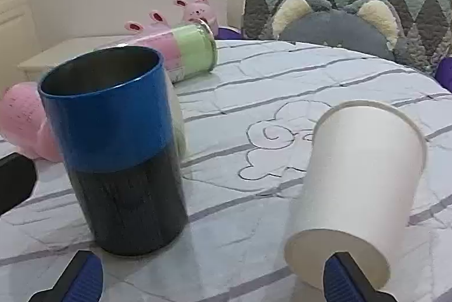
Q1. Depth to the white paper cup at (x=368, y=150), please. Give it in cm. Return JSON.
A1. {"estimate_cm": 16.6}

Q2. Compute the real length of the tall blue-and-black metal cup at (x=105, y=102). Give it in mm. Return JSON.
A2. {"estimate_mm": 120}

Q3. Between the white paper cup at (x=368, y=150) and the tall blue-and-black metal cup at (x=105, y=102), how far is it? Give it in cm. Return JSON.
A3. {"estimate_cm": 12.6}

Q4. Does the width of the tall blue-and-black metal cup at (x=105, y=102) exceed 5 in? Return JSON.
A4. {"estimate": false}

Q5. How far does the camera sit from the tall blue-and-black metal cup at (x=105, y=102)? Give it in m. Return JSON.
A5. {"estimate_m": 0.152}

